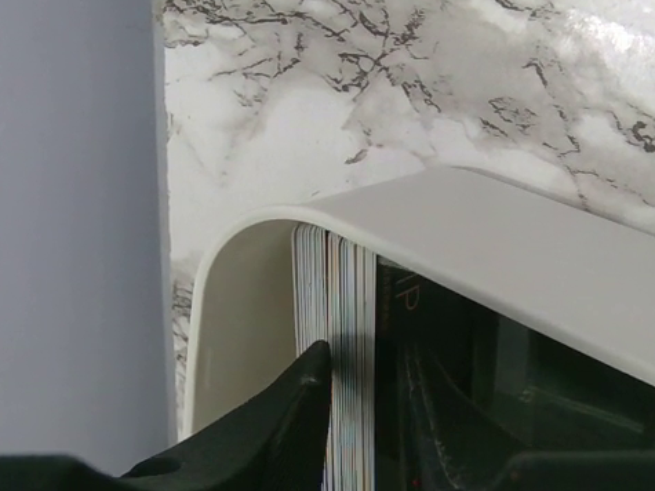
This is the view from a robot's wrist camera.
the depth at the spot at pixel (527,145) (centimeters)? 17
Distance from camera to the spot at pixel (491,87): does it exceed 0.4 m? no
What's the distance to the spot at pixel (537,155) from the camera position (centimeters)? 17
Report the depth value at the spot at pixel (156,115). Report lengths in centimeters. 28
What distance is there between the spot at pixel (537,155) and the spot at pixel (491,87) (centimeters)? 2
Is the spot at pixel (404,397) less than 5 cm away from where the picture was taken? no
